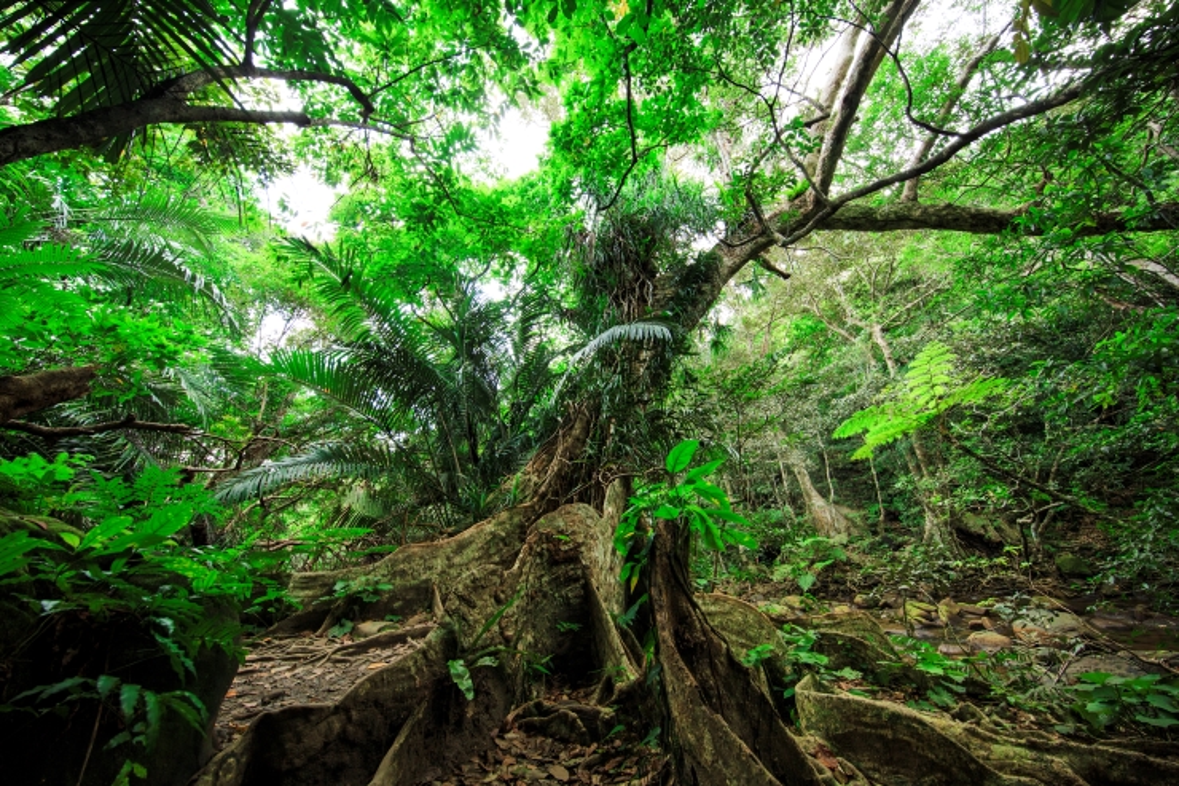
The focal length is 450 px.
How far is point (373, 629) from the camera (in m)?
3.589
